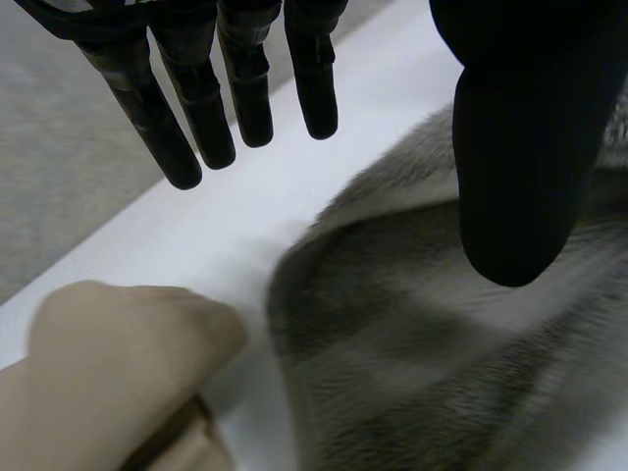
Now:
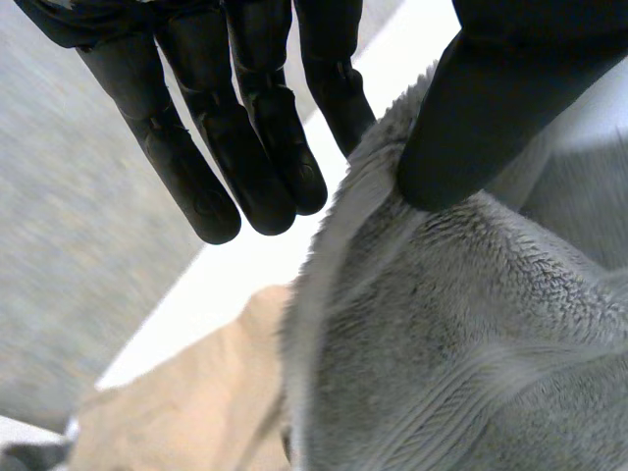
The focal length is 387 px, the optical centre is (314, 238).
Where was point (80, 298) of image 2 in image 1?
out of view
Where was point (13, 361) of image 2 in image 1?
out of view
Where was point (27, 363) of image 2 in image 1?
out of view
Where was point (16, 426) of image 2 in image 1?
out of view
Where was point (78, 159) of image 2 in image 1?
out of view
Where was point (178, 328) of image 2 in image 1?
out of view
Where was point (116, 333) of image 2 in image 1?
out of view
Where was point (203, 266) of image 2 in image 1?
[55, 277]
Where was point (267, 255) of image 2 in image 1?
[151, 267]
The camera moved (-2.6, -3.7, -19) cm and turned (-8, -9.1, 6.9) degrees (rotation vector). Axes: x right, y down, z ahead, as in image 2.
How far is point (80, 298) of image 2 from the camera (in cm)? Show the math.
Same point in image 1: out of view, so can't triangulate
Depth ~ 60.5 cm
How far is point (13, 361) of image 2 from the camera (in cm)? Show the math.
Same point in image 1: out of view, so can't triangulate
Depth ~ 57.3 cm
